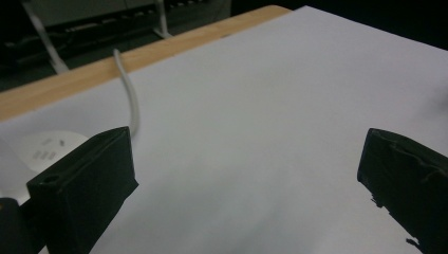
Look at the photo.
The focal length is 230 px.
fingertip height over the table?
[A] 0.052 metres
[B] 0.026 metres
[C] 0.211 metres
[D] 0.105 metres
D
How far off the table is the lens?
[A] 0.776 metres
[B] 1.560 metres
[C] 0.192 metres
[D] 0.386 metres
C
